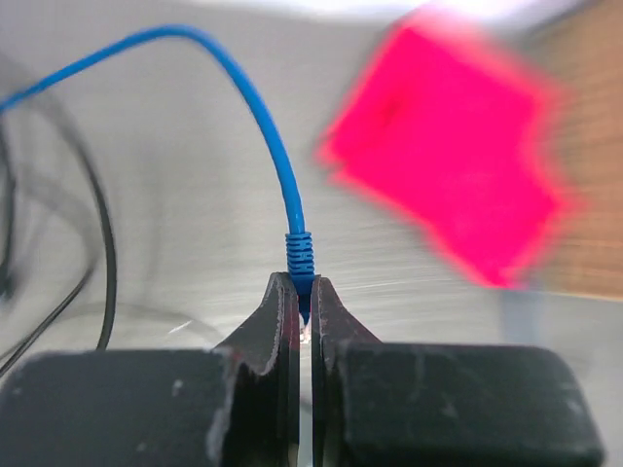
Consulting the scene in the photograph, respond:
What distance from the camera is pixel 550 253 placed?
46.6 centimetres

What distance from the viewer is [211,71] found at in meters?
0.360

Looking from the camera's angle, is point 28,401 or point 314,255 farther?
point 314,255

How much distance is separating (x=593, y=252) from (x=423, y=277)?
204mm

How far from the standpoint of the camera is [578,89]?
0.465 metres

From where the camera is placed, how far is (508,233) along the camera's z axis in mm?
423

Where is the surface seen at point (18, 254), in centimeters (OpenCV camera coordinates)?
(-24.3, 1.6, 31.2)

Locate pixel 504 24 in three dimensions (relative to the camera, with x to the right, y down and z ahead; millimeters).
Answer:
(238, -261, 468)

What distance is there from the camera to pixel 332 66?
39.4cm

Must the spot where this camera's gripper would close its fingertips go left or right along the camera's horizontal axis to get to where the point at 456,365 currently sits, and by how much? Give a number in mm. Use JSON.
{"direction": "right", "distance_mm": 16}

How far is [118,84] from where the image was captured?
338 millimetres

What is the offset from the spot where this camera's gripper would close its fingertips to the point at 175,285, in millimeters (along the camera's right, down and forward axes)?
(-121, 27, 197)

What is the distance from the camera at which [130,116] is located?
34.0 centimetres

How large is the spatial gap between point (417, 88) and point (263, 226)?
20.6cm

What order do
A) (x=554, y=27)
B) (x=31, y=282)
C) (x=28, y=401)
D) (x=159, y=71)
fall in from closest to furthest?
(x=28, y=401) → (x=31, y=282) → (x=159, y=71) → (x=554, y=27)

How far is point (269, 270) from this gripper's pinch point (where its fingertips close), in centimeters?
22.5

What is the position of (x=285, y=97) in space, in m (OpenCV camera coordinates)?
(-0.027, -0.137, 0.379)

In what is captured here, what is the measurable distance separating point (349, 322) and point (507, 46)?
510mm

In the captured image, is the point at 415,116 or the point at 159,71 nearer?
the point at 159,71

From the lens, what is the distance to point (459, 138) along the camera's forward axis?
392 mm

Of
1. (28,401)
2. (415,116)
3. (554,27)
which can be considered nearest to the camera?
(28,401)

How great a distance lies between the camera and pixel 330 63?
393 millimetres

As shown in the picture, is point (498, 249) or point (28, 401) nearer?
point (28, 401)

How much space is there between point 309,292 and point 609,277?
1.452ft

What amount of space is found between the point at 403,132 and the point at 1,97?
0.351 metres

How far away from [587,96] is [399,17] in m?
0.248

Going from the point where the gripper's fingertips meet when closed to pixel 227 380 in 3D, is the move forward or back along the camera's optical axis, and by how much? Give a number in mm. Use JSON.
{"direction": "back", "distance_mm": 117}
